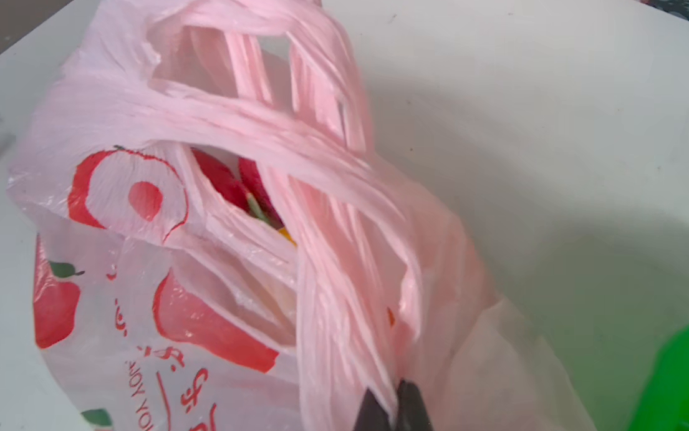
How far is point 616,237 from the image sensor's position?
0.955 ft

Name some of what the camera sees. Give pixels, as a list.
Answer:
- knot [262, 4]
- fruit [224, 178]

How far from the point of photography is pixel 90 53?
0.162 meters

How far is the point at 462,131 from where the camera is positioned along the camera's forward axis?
1.113 feet

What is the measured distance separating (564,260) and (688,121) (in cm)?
17.1

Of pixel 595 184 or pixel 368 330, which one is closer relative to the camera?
pixel 368 330

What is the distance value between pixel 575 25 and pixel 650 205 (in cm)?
18.0

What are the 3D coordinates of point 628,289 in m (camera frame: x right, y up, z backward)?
(0.197, -0.048, -0.277)

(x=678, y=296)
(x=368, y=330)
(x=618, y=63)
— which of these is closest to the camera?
(x=368, y=330)

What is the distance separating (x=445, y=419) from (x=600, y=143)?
29.3 cm

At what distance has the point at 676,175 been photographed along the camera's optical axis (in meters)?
0.302

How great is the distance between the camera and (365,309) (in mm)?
98

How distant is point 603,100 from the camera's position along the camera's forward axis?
0.335 m

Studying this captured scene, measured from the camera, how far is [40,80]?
1.343 feet

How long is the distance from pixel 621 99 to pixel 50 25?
1.798 ft

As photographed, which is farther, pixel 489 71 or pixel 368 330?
pixel 489 71

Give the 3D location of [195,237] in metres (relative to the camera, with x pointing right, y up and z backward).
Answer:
(-0.054, -0.007, -0.165)

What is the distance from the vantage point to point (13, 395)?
1.000 feet
